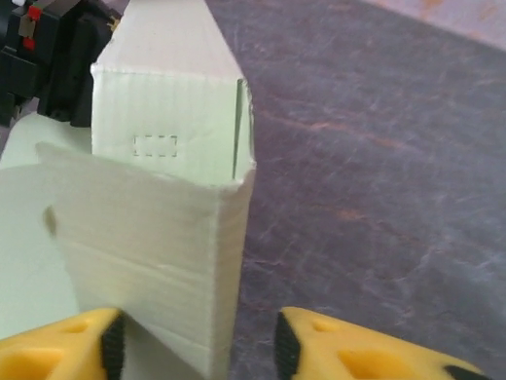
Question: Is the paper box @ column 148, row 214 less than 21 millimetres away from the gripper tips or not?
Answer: No.

